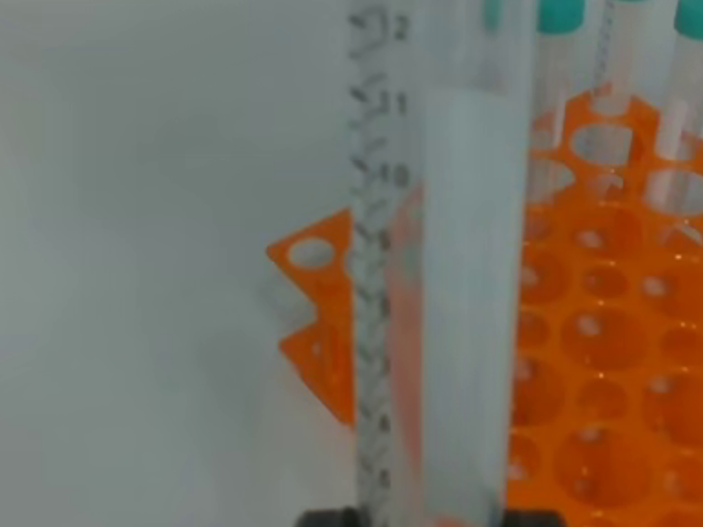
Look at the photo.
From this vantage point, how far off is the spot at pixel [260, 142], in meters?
From the viewpoint of this photo, the spot at pixel [260, 142] is 0.523 meters away.
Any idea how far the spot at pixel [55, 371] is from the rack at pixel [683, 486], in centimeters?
Between the spot at pixel [55, 371] and the rack at pixel [683, 486], the distance is 23.7 centimeters.
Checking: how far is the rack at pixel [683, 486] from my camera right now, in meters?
The rack at pixel [683, 486] has a depth from the camera of 0.321 meters.
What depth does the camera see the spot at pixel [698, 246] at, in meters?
The camera sees the spot at pixel [698, 246] at a depth of 0.398 meters.
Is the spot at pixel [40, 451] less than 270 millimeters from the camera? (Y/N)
N.
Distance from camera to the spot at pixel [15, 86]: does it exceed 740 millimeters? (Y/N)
N.
